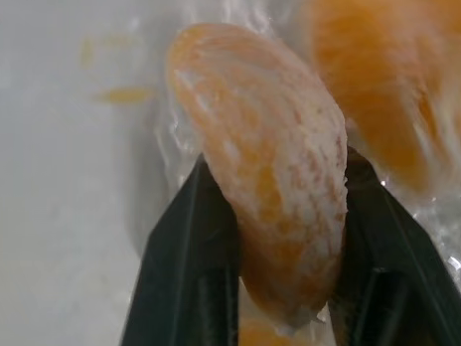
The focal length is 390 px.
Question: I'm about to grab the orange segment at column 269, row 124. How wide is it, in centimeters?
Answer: 2.2 centimeters.

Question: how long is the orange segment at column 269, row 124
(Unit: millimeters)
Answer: 53 millimeters.

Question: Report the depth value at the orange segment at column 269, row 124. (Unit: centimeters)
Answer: 5.9 centimeters.

